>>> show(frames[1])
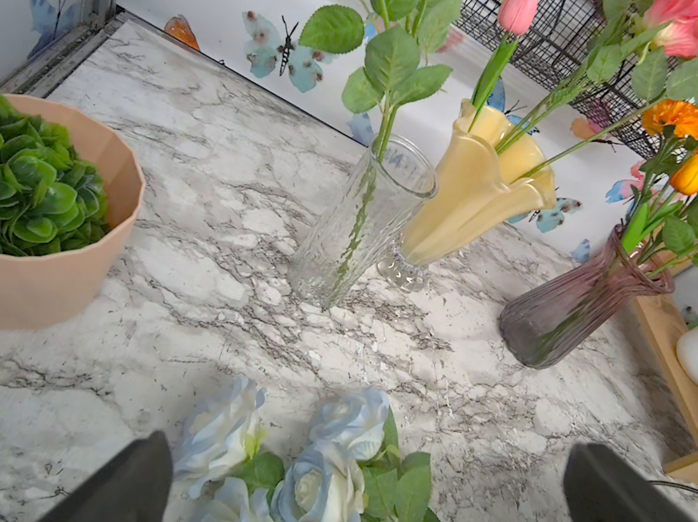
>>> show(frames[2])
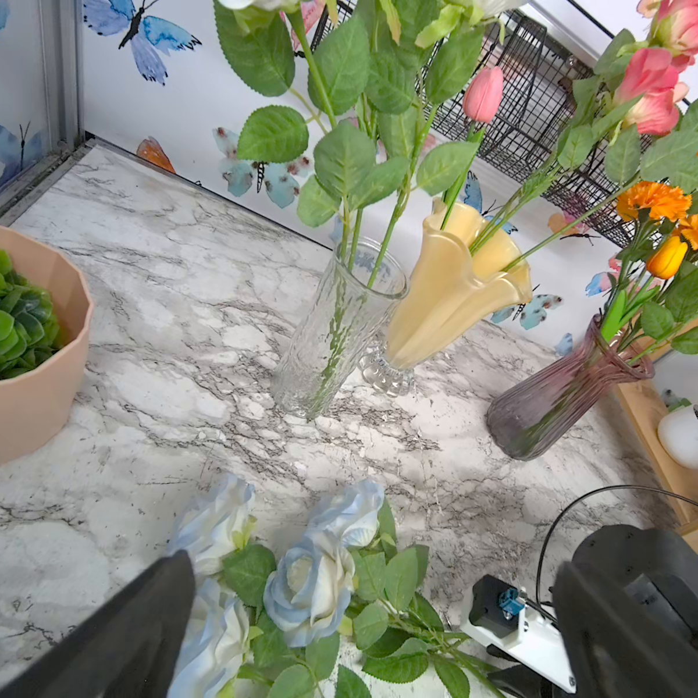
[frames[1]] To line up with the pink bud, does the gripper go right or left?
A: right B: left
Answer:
A
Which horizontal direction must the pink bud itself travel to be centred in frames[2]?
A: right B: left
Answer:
B
